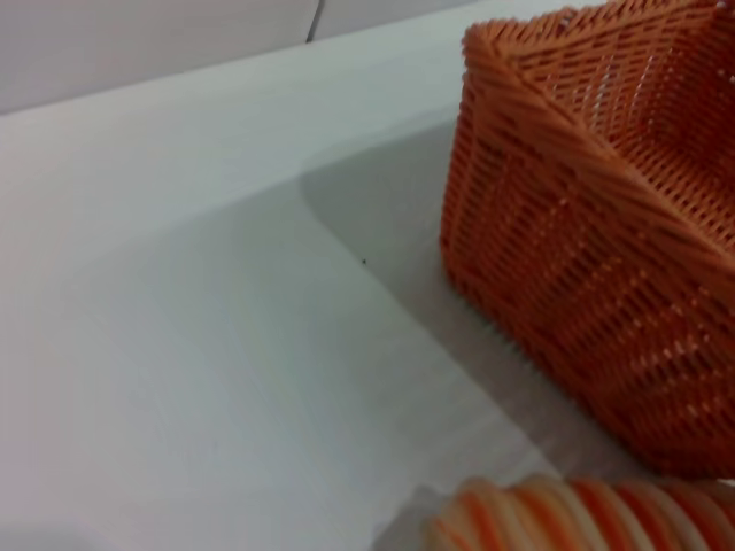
What distance is point x=404, y=325 from the camera at? In centimeters, please. Digits only.
Answer: 26.9
What distance is point x=123, y=223 from the camera at? In centimeters, please. Digits only.
Answer: 25.4
What distance is point x=285, y=444 from the camera at? In centimeters, please. Digits only.
Answer: 21.9
What distance is point x=386, y=472 from the camera at? In centimeters, please. Digits only.
Answer: 22.5
What distance is point x=322, y=168 from the camera at? In centimeters, please. Digits only.
Answer: 31.4
What distance is point x=634, y=416 from the camera at? In centimeters, please. Digits only.
Answer: 24.5
